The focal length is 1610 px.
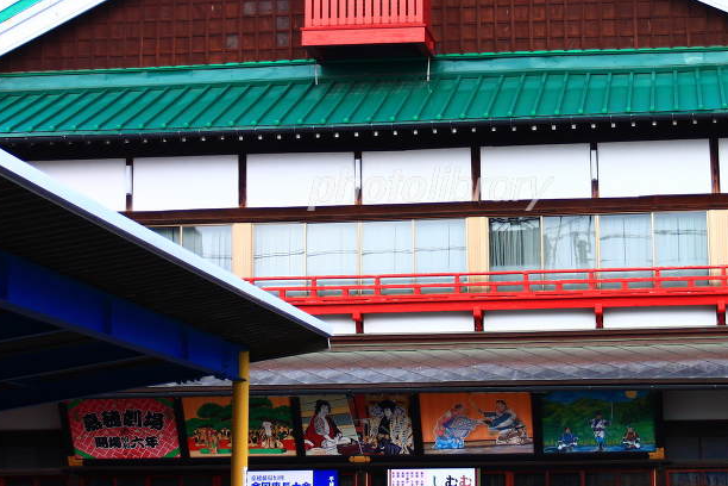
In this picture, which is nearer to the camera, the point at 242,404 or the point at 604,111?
the point at 242,404

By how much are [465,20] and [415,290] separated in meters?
5.67

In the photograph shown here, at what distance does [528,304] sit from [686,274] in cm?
276

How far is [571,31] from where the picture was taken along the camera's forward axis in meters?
30.2

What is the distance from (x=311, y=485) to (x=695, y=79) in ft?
32.3

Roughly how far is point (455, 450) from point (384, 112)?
241 inches

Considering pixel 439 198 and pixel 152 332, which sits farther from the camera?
pixel 439 198

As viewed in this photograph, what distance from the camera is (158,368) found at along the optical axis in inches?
789

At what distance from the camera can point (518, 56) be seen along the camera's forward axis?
1191 inches

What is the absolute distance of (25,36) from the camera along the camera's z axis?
31559 mm

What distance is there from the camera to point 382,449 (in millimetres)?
27407

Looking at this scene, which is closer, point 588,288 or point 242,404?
point 242,404

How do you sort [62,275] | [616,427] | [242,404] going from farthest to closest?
[616,427], [242,404], [62,275]

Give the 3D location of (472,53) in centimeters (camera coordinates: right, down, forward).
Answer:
(207, -361, 3043)

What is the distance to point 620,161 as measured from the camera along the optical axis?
27.9 m

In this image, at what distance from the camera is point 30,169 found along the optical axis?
12047 millimetres

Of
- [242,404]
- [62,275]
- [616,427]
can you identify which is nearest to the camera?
[62,275]

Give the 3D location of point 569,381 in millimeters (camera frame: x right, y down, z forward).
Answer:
(3224, 2177, 25256)

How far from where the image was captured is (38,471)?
28754mm

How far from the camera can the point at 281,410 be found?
27566 mm

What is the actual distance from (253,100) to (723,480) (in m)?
10.9

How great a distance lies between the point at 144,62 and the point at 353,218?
6029mm

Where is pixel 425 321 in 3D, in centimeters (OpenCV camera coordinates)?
(107, 136, 2812)
